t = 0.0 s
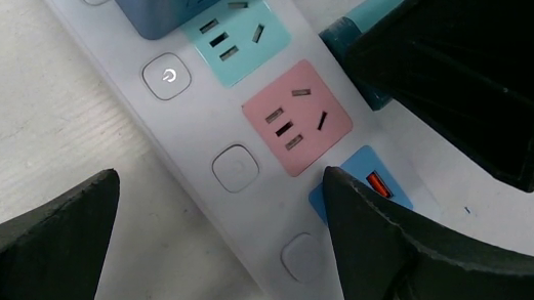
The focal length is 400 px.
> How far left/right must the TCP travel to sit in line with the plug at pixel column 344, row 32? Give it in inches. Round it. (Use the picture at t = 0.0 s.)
Right 2 inches.
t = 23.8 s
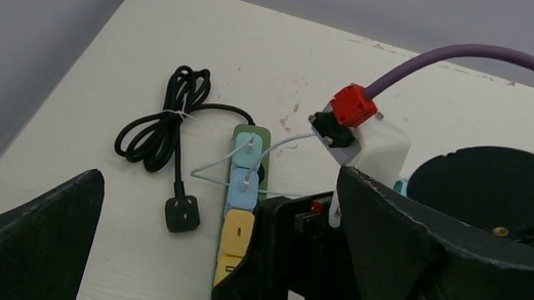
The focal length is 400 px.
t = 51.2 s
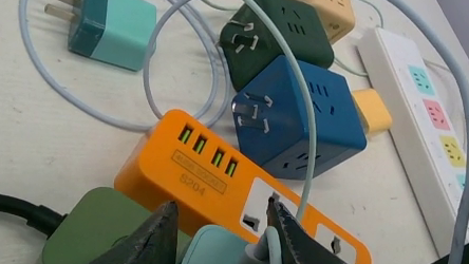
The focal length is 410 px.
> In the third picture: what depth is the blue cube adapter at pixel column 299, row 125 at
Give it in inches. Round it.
Approximately 9 inches.
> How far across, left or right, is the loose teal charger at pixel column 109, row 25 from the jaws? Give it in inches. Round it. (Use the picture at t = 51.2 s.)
Left 3 inches.
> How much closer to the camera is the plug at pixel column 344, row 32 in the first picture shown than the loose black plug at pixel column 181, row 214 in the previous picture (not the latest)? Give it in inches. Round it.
10 inches.
